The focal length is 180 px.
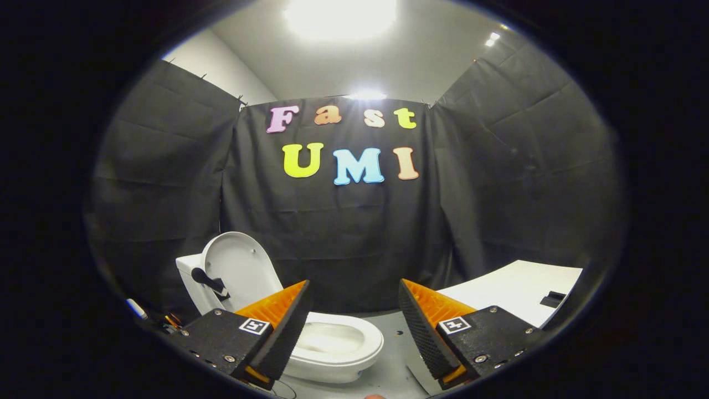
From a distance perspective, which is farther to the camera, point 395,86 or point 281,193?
point 395,86

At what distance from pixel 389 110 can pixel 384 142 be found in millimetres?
461

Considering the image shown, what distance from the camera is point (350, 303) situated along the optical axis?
1154 millimetres

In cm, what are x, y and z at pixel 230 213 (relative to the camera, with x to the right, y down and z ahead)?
(-100.1, 10.3, 111.0)

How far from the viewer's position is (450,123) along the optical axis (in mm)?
1119

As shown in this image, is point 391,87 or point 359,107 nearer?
point 359,107

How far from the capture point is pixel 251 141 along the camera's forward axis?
1.265m

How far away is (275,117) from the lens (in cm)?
137.1

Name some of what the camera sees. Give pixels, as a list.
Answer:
- toilet [332,343]

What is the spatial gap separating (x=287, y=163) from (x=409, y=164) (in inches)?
37.38

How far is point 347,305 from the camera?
1151 millimetres

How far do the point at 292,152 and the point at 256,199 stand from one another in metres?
0.511

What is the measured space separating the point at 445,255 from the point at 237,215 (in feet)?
5.188

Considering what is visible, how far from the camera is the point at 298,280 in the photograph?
3.790 feet

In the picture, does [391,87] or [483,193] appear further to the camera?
[391,87]

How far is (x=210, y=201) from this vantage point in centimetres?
101.7

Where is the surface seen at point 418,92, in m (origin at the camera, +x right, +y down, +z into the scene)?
(0.936, -2.002, 2.197)

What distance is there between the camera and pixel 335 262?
1192 mm
